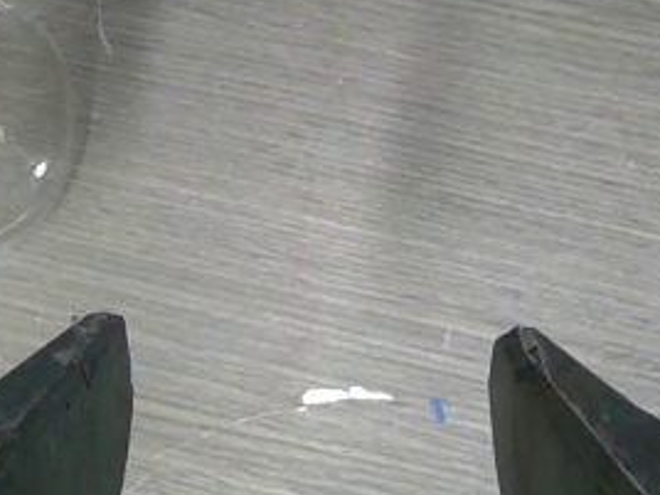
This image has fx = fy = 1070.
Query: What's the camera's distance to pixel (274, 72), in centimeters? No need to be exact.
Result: It's roughly 31 cm from the lens.
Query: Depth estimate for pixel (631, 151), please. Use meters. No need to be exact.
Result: 0.30 m from the camera.
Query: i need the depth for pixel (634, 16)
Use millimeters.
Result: Roughly 298 mm from the viewpoint.
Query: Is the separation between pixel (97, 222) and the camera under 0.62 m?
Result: Yep
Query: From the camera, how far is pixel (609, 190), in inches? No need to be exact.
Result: Close to 12 in.
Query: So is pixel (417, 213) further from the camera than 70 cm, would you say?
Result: Nope
